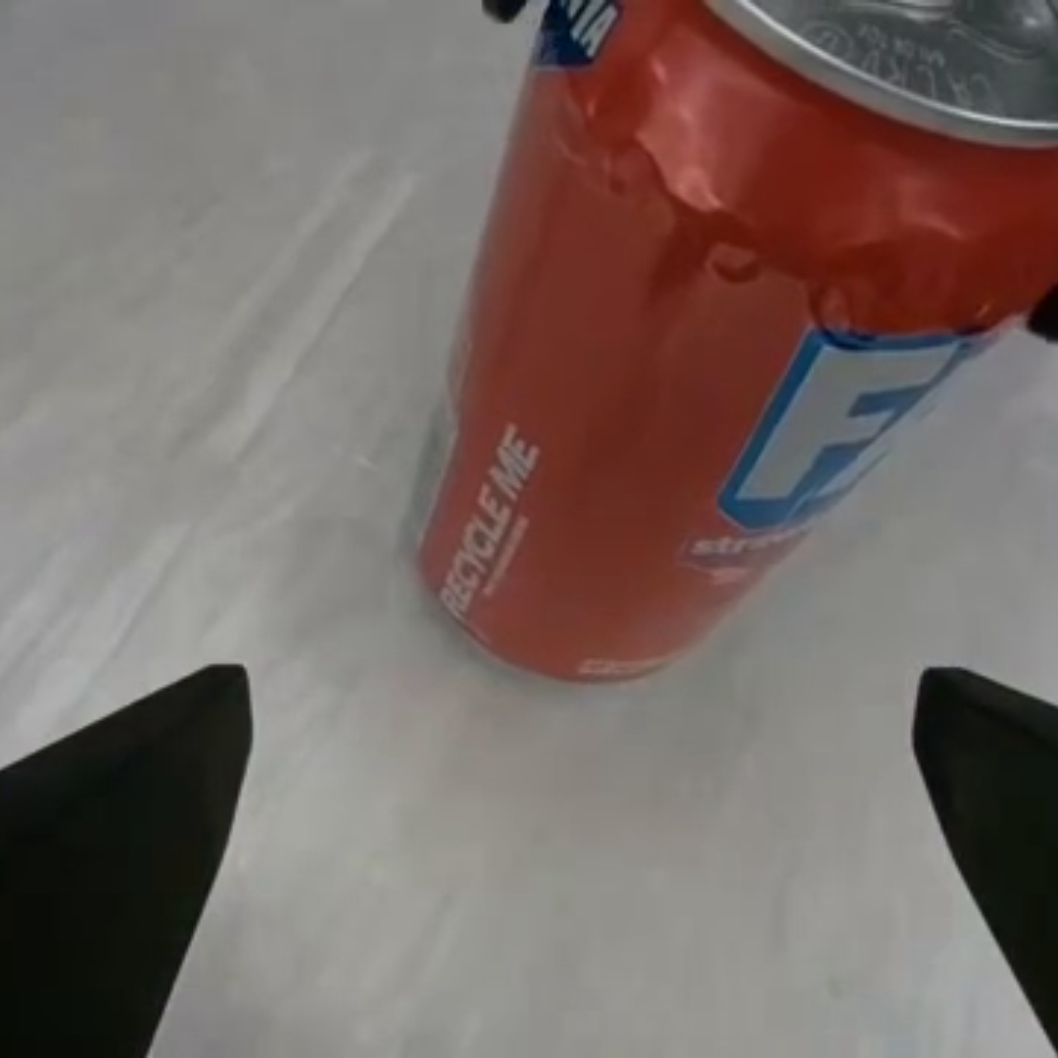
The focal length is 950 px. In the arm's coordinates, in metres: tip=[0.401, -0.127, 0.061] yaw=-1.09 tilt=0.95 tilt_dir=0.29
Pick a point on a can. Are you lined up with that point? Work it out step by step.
Can: at (797, 180)
Where the gripper would land if it went straight down: (452, 849)
Offset right in the picture ≈ 0.008 m
Offset up in the picture ≈ 0.035 m
Picture right, in the arm's axes = (cos(yaw), sin(yaw)) = (cos(-1.09), sin(-1.09)) = (0.462, -0.887)
Picture up, in the arm's axes = (-sin(yaw), cos(yaw)) = (0.887, 0.462)
Move = offset right × picture right + offset up × picture up = 0.008 × (0.462, -0.887) + 0.035 × (0.887, 0.462) = (0.035, 0.009) m
New position = tip + move = (0.401, -0.127) + (0.035, 0.009) = (0.436, -0.118) m
Distance to move = √(0.035² + 0.009²) = 0.036 m
Lined up (within 0.02 m)? 0.036 ≥ 0.02, so no
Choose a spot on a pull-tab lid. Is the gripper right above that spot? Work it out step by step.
Pull-tab lid: at (994, 72)
Where the gripper would land if it went straight down: (452, 849)
Offset right in the picture ≈ 0.025 m
Offset up in the picture ≈ 0.043 m
Picture right, in the arm's axes = (cos(yaw), sin(yaw)) = (cos(-1.09), sin(-1.09)) = (0.462, -0.887)
Picture up, in the arm's axes = (-sin(yaw), cos(yaw)) = (0.887, 0.462)
Move = offset right × picture right + offset up × picture up = 0.025 × (0.462, -0.887) + 0.043 × (0.887, 0.462) = (0.050, -0.002) m
New position = tip + move = (0.401, -0.127) + (0.050, -0.002) = (0.451, -0.129) m
Distance to move = √(0.050² + (-0.002)²) = 0.050 m
Lined up (within 0.02 m)? 0.050 ≥ 0.02, so no
